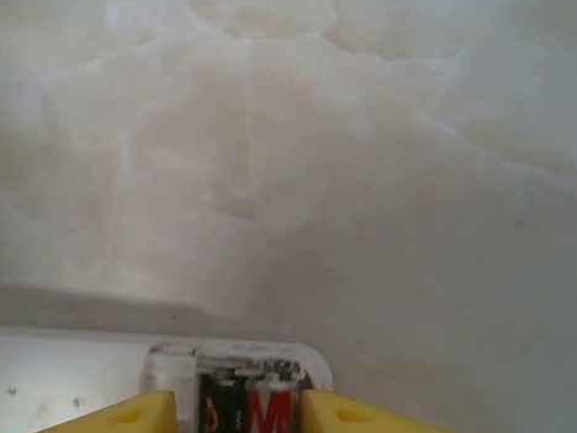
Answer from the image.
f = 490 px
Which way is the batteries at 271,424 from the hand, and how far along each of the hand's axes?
right by 0.6 cm, down by 0.1 cm and back by 0.2 cm
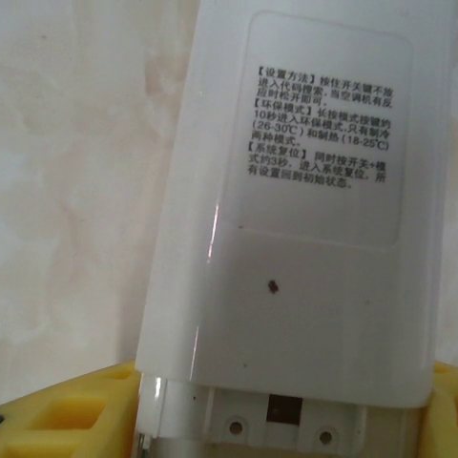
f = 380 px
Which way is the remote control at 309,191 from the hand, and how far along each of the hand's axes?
right by 1.0 cm, up by 4.9 cm and back by 0.4 cm
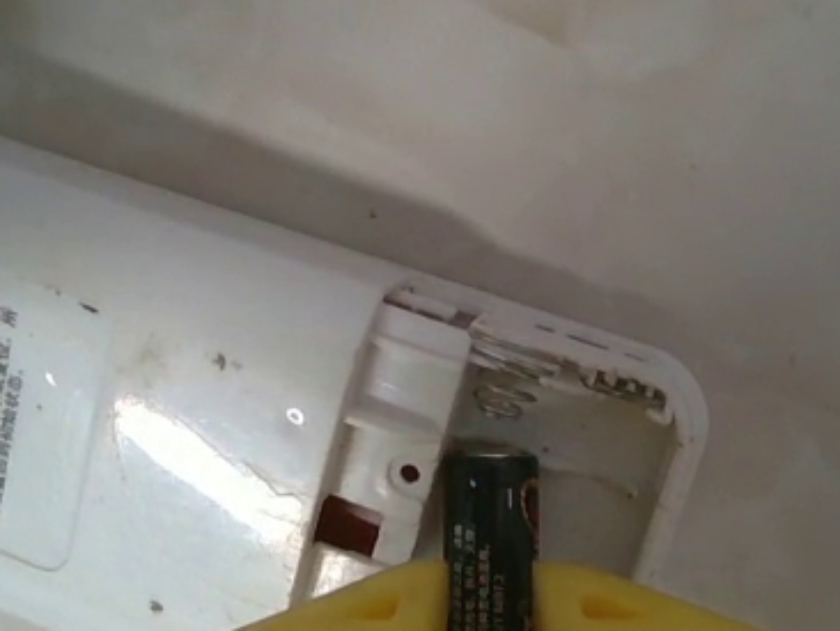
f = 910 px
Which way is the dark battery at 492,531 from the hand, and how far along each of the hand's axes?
left by 0.0 cm, up by 0.5 cm and forward by 0.6 cm
